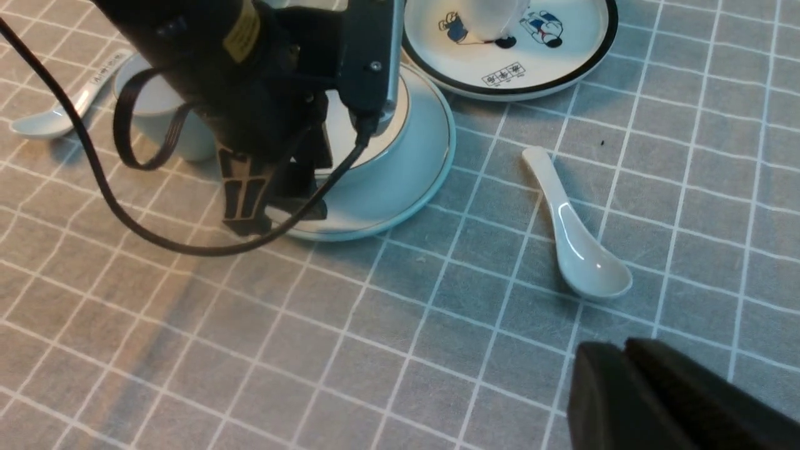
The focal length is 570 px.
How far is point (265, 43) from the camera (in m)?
0.288
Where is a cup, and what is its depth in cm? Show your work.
Pixel: (487, 19)
Endpoints: (461, 20), (519, 20)
Apparent size = 519 − 461 = 58 px
Actual size ≈ 4.9 cm
Distance = focal length × actual size / apparent size = 570 × 4.9 / 58 = 48.2 cm
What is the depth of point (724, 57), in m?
0.484
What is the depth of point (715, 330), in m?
0.373
